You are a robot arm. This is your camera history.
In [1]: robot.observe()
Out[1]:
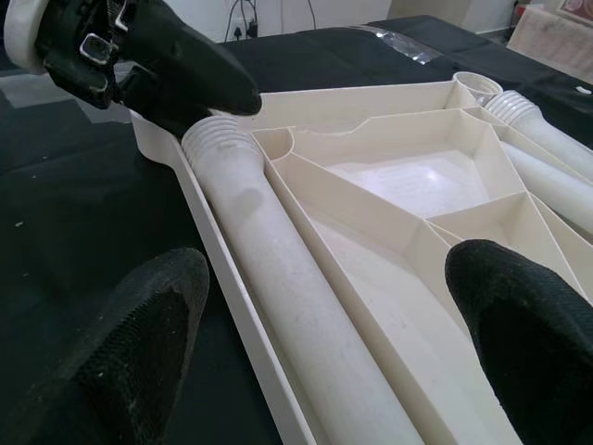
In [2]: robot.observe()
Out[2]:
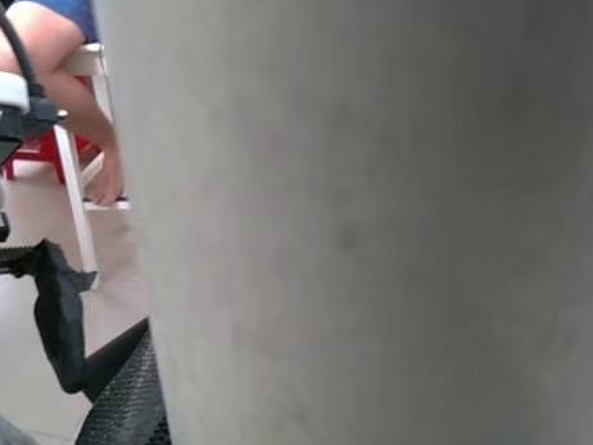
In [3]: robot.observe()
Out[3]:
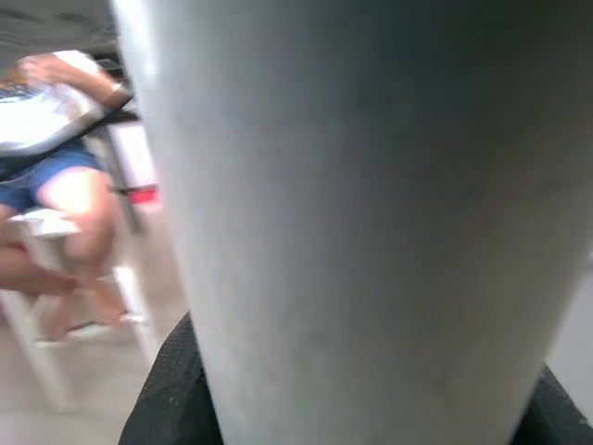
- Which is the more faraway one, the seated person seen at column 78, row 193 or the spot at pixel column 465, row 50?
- the seated person seen at column 78, row 193
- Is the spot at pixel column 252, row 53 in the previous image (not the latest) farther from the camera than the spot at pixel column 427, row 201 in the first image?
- no
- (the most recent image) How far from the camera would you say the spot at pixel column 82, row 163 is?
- 95.7 centimeters
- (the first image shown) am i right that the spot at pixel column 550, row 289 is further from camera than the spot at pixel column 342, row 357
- no
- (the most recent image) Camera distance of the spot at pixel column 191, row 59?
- 4.5 centimeters
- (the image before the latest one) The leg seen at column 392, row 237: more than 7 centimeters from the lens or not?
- no
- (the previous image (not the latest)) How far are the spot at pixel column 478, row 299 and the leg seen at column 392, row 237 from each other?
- 1.0 centimeters
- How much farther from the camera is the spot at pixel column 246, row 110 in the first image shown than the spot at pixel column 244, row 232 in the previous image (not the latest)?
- 13.3 centimeters
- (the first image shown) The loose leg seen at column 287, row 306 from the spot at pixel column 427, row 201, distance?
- 15.9 centimeters
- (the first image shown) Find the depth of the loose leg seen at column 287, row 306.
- 16.8 centimeters
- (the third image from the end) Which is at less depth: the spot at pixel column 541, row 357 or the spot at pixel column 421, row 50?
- the spot at pixel column 541, row 357
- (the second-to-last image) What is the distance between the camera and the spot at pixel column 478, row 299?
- 4.8 centimeters
